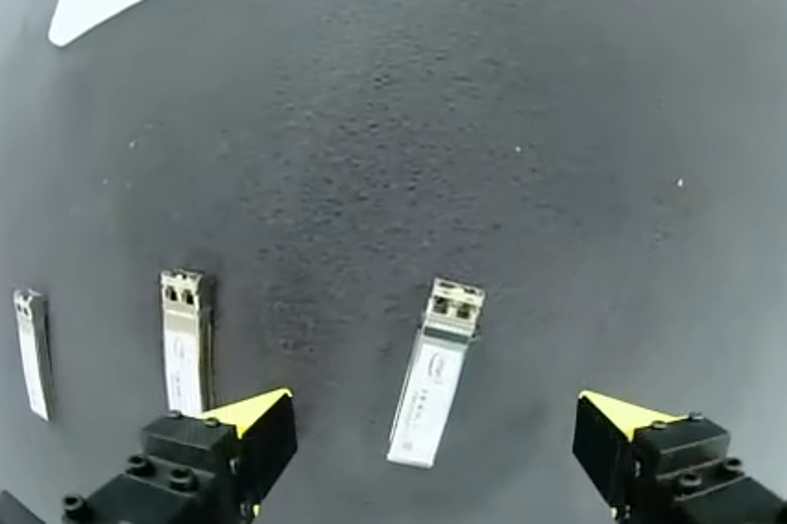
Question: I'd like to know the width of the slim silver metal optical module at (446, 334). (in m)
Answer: 0.014 metres

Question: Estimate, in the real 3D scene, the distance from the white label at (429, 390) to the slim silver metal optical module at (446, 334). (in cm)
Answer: 1.7 centimetres

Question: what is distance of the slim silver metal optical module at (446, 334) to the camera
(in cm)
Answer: 10.4 centimetres

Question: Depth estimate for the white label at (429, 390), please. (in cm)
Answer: 10.5 centimetres

